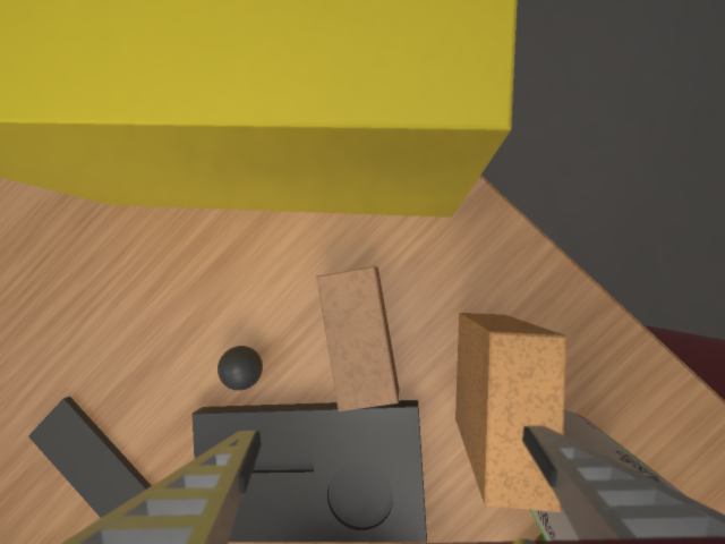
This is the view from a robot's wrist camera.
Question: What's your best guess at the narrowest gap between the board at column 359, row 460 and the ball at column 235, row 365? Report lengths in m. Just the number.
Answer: 0.012

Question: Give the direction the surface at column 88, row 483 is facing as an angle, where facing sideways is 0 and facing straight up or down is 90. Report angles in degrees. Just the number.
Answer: 90

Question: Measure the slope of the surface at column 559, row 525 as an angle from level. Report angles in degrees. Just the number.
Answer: 90

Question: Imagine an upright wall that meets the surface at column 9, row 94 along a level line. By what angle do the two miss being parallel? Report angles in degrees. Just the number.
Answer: 90

